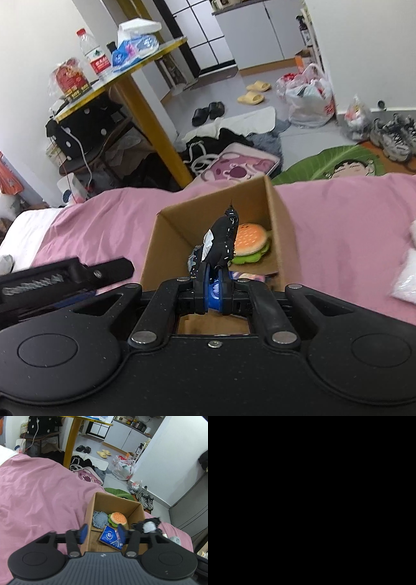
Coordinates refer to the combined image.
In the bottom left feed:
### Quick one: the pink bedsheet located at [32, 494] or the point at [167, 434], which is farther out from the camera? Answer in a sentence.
Between the point at [167, 434] and the pink bedsheet located at [32, 494], the greater distance from the camera belongs to the point at [167, 434].

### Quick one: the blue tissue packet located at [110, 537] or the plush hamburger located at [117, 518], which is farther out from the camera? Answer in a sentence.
Between the plush hamburger located at [117, 518] and the blue tissue packet located at [110, 537], the greater distance from the camera belongs to the plush hamburger.

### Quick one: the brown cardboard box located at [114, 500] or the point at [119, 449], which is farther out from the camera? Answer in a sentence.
Between the point at [119, 449] and the brown cardboard box located at [114, 500], the greater distance from the camera belongs to the point at [119, 449].

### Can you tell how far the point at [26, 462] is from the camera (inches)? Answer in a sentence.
From the lens, the point at [26, 462] is about 11.6 in away.

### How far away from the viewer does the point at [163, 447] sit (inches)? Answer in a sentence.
Looking through the camera, the point at [163, 447] is about 31.9 in away.

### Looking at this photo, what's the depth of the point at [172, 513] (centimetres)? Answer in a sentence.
From the viewpoint of this photo, the point at [172, 513] is 119.8 cm away.

